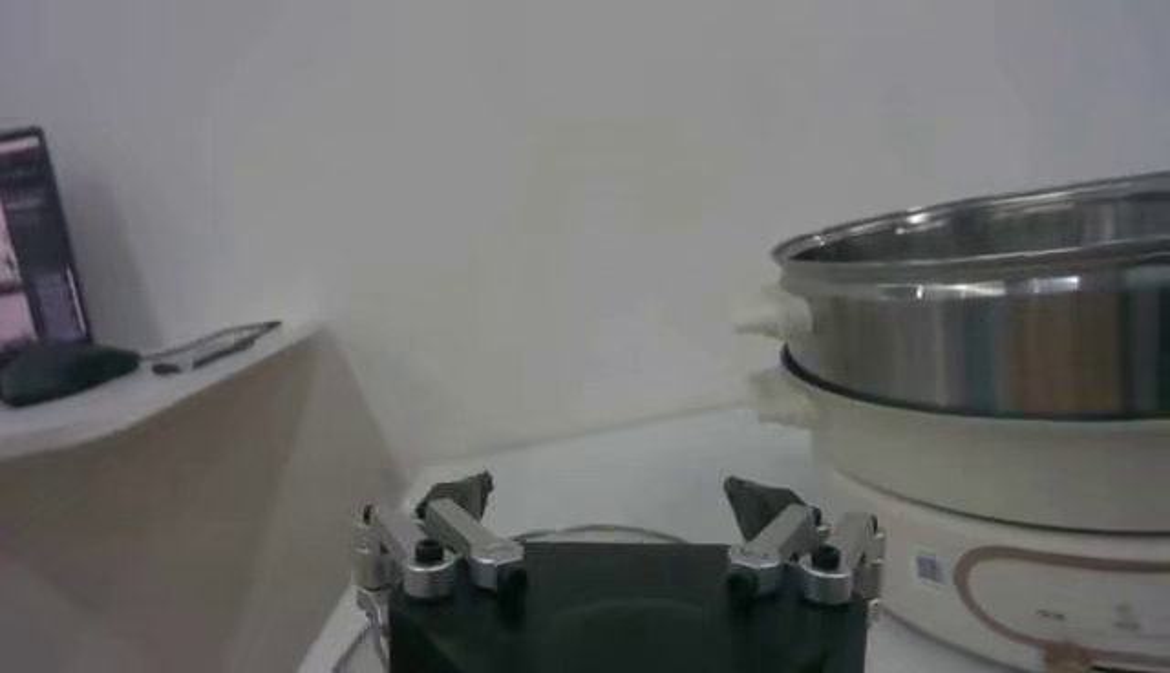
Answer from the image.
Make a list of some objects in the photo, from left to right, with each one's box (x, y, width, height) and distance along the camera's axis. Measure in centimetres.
black monitor: [0, 128, 90, 221], 66.5 cm
black computer mouse: [0, 342, 141, 64], 48.6 cm
white electric cooker: [739, 174, 431, 497], 26.9 cm
stainless steel steamer pot: [755, 172, 415, 247], 24.8 cm

